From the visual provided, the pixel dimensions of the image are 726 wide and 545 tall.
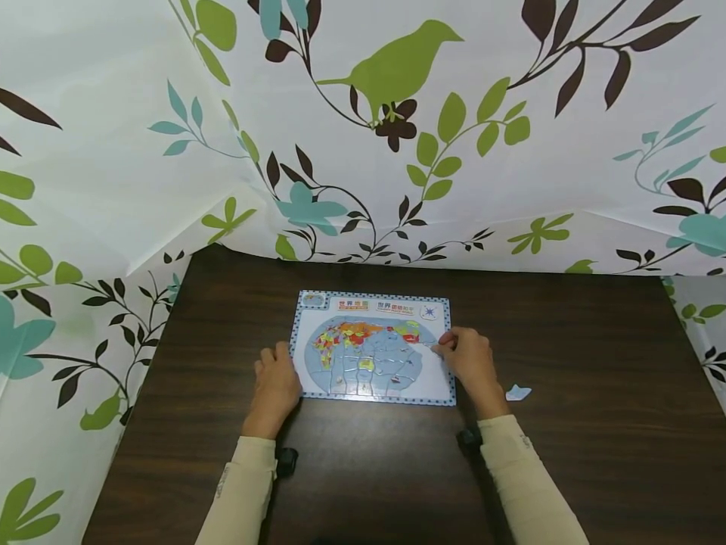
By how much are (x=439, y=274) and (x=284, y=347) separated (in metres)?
0.365

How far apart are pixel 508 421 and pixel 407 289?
32.9 centimetres

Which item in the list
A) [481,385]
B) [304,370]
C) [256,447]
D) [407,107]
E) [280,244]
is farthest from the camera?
[280,244]

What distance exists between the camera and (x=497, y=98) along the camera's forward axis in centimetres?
31.2

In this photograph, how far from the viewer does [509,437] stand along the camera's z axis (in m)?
0.448

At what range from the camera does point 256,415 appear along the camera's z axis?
484 mm

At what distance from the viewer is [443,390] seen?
0.597 metres

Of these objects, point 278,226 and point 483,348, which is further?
point 278,226

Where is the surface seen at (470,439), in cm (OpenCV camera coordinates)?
(16.3, 28.1, 52.3)

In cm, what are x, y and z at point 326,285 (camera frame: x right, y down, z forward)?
(-7.7, 3.0, 72.1)

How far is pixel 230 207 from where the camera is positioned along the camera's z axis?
0.554m

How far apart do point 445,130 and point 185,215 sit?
369mm

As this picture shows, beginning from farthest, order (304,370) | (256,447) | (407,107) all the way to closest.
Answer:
(304,370) > (256,447) > (407,107)

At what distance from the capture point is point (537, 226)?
55.7 centimetres

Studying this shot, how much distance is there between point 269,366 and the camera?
1.821ft

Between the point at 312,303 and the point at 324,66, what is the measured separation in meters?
0.478

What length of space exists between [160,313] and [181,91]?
1.493 ft

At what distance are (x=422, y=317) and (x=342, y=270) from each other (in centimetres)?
20.6

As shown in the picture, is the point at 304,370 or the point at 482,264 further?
the point at 482,264

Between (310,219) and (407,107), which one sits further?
(310,219)

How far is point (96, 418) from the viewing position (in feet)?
1.624

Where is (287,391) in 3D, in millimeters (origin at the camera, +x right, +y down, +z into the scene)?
(-111, 194, 513)

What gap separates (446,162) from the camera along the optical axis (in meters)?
0.388
